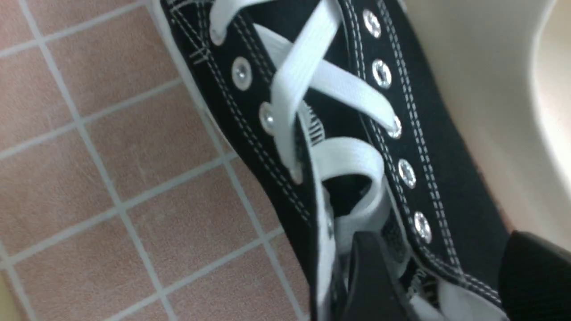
- the surface at x=498, y=307-to-surface at x=178, y=277 depth gap: 2.3 inches.
- measured depth of the surface at x=221, y=264: 6.9 inches.
- the surface at x=254, y=252 distance from lens: 7.0 inches.
- nearer to lens (the surface at x=207, y=122 / the surface at x=535, y=242): The surface at x=535, y=242.
